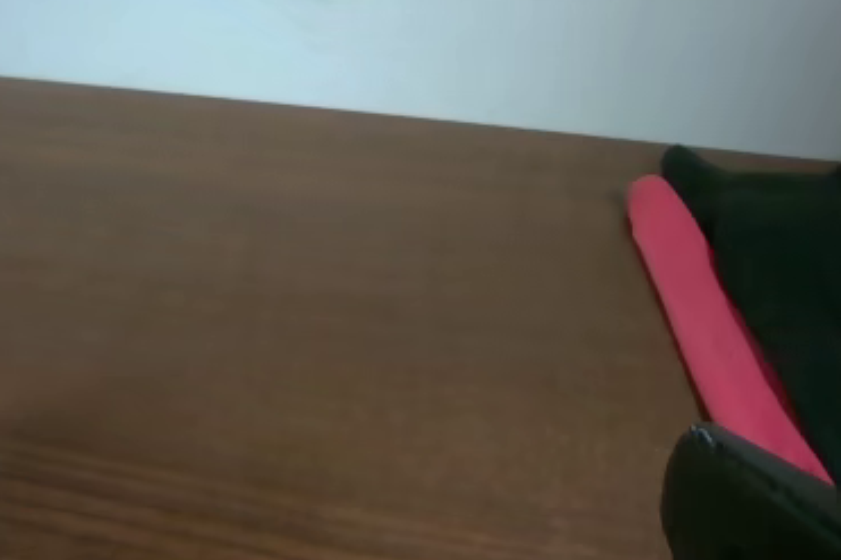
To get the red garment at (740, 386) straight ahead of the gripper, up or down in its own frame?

It's down in the gripper's frame.

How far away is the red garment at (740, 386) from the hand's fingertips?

It's 0.334 m.

